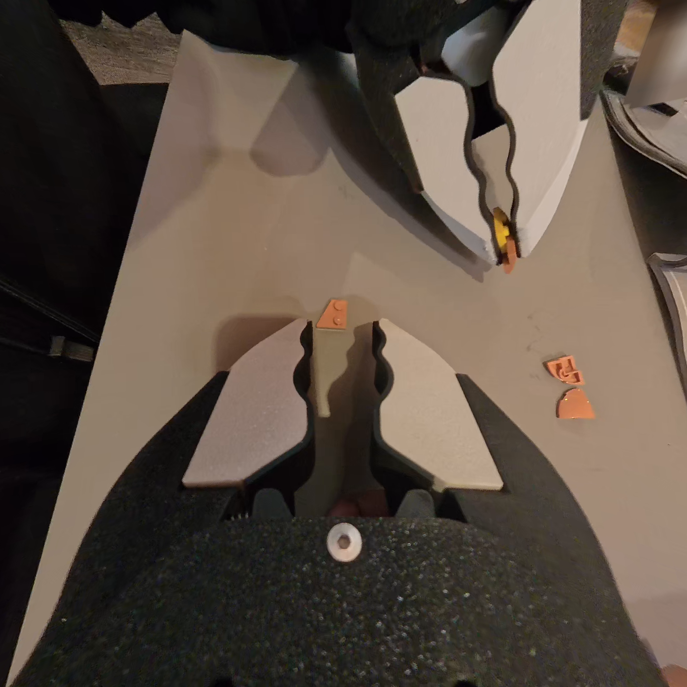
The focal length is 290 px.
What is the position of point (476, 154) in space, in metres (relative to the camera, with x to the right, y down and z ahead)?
(0.091, -0.129, 0.197)

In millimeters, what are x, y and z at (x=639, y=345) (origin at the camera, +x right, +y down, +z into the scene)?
(178, 1, 173)

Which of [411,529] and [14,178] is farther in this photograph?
[14,178]

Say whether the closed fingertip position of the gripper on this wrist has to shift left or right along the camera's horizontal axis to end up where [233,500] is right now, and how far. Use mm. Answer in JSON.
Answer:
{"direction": "left", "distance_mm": 23}

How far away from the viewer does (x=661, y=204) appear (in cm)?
20.3

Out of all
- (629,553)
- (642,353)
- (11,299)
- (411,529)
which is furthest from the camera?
(642,353)

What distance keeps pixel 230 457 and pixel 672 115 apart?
1.205ft

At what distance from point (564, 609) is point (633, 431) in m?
0.17

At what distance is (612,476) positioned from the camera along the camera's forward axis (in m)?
0.15

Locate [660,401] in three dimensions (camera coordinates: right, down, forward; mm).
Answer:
(181, 33, 165)

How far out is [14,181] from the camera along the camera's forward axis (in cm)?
12.4

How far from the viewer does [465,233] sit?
147 mm

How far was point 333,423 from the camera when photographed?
14.2cm

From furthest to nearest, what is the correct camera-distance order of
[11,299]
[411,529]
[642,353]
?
[642,353] > [11,299] > [411,529]

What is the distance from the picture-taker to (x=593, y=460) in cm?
15.2

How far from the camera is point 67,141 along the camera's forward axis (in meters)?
0.14

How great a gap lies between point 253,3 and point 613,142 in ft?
0.86

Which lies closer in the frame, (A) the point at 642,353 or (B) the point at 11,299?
(B) the point at 11,299

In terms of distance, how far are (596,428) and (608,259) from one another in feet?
0.36

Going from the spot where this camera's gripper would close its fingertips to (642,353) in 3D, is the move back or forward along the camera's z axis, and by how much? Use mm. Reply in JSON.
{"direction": "forward", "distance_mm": 27}

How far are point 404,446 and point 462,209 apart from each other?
0.12 metres

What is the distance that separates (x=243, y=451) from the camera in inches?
2.71

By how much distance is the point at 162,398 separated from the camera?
0.447 ft

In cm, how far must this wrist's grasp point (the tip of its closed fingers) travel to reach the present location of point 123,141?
18.1

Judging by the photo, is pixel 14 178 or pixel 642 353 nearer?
pixel 14 178

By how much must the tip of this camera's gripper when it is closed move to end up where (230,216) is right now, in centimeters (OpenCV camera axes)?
(-6.4, -6.3, 2.0)

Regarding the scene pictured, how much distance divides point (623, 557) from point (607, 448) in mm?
50
